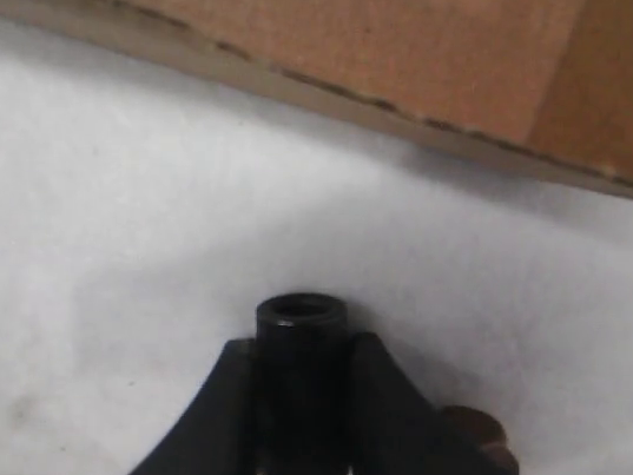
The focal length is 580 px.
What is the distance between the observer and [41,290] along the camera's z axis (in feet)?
0.35

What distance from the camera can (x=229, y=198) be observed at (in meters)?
0.10

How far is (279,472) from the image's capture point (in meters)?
0.11

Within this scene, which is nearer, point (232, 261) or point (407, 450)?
point (407, 450)

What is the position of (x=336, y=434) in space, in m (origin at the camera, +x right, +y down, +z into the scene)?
(0.004, 0.036, 0.108)

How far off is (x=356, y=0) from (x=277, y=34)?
15 millimetres

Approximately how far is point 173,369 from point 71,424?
2.3 cm

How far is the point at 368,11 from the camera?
10.2 cm

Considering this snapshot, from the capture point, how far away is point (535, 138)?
106 millimetres

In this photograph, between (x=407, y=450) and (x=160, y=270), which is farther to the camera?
(x=160, y=270)

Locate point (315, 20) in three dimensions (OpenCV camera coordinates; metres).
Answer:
(0.000, -0.039, 0.101)

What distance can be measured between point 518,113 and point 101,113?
0.247ft

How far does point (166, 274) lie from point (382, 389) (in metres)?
0.04

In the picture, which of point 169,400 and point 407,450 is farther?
point 169,400

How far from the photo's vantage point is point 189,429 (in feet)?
0.28

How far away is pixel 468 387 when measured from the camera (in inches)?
4.58

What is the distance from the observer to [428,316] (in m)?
0.11
